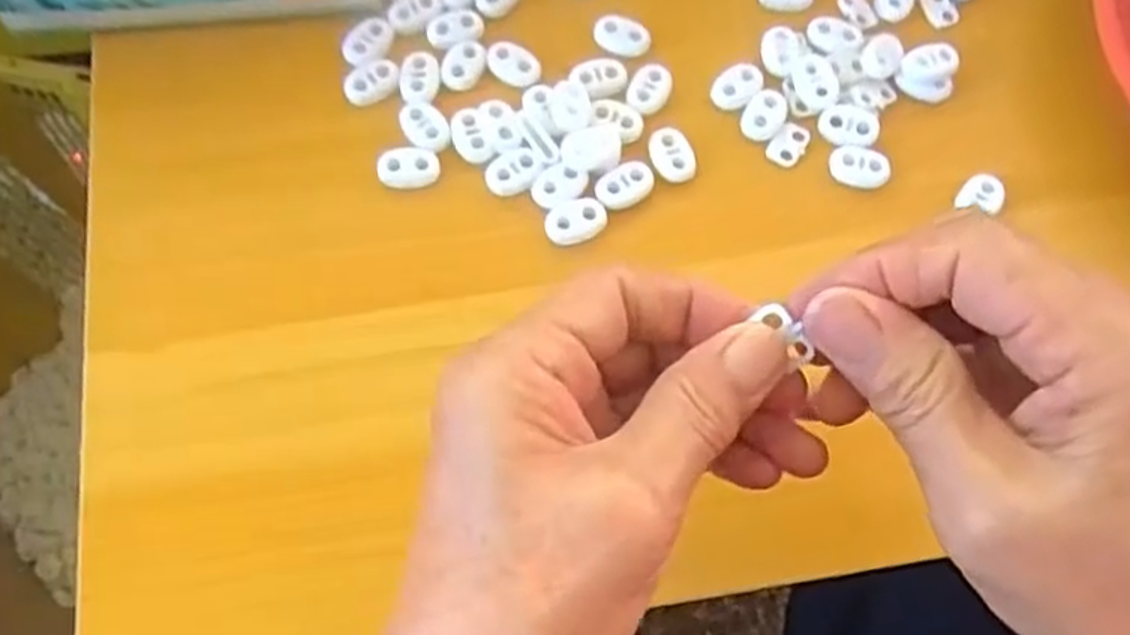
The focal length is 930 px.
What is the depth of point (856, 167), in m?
0.35
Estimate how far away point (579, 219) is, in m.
0.34
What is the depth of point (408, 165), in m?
0.34
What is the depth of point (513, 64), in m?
0.36
